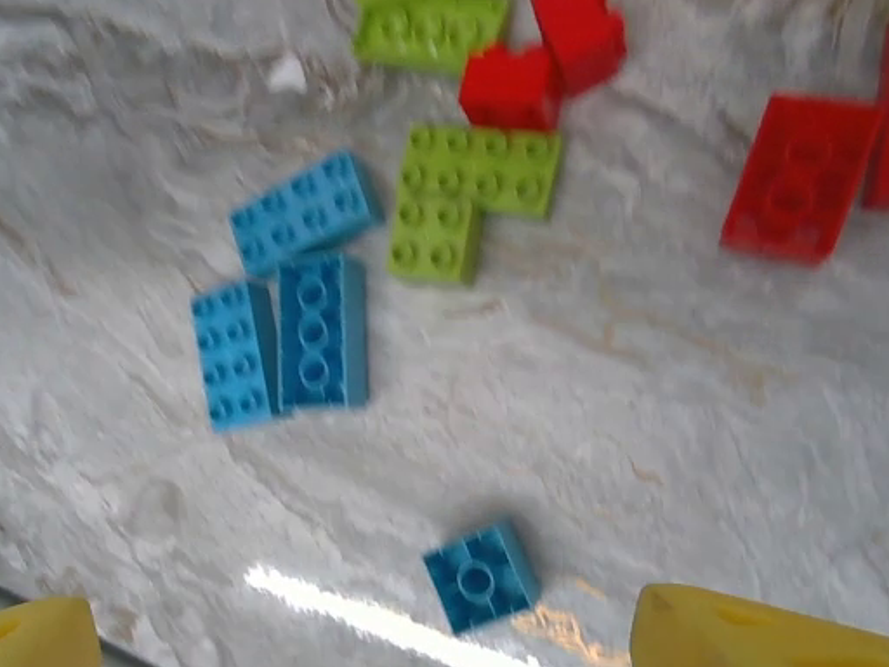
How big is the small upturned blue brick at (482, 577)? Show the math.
Actual size ≈ 3.7 cm
Edges: (437, 596), (530, 557)
Size in pixels = √((530 - 437)² + (596 - 557)²) = 101 px
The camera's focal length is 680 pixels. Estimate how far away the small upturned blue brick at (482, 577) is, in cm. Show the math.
Depth = focal length · actual size / size in pixels = 680 · 3.7 / 101 = 24.9 cm
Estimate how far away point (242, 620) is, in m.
0.310
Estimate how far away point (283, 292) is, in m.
0.287
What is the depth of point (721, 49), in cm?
24.5
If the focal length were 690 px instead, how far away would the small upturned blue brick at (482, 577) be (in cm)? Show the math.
Depth = focal length · actual size / size in pixels = 690 · 3.7 / 101 = 25.3 cm
